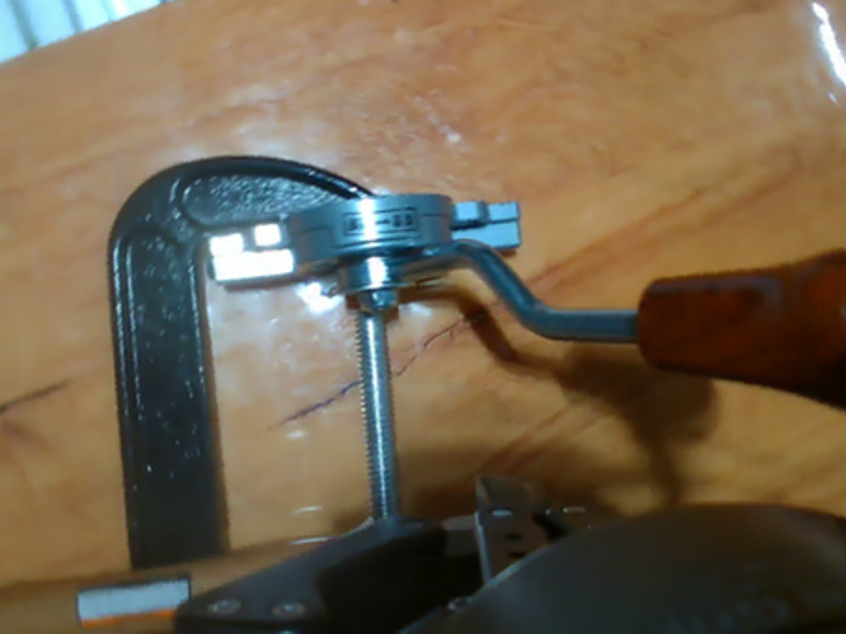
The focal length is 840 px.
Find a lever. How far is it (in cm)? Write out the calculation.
Position in the image: (818, 327)
Edge pixels: (780, 389), (812, 258)
Apparent span = √((812 - 780)² + (389 - 258)²) = 135 px
True span ≈ 3.5 cm
Distance = focal length · true span / apparent span = 840 · 3.5 / 135 = 21.8 cm
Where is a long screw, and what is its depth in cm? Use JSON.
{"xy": [371, 319], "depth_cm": 40.7}
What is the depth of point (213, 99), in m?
0.43
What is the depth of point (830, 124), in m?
0.44
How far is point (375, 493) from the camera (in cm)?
40.7
